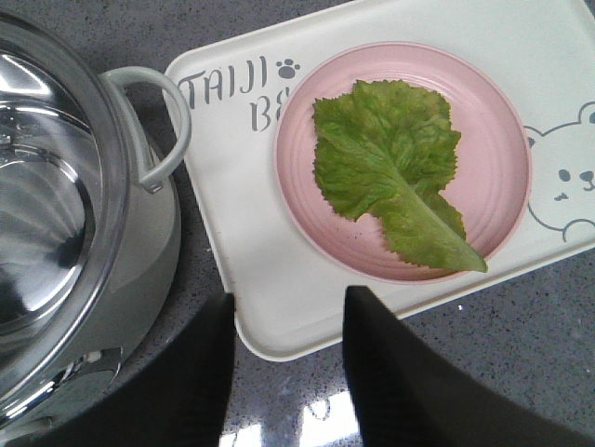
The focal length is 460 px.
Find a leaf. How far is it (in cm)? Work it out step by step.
Pixel: (385, 162)
Edges: (372, 82), (408, 261)
Apparent size = sqrt((408 - 372)^2 + (261 - 82)^2) = 183 px
Physical size ≈ 15.1 cm
Depth = focal length * physical size / apparent size = 460 * 15.1 / 183 = 38.0 cm
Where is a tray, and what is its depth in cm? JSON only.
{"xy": [534, 47], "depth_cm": 41.1}
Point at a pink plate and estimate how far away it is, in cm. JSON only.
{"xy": [488, 190], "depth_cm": 37.3}
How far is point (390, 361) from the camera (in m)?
0.09
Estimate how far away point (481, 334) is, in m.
0.35
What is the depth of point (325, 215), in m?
0.37
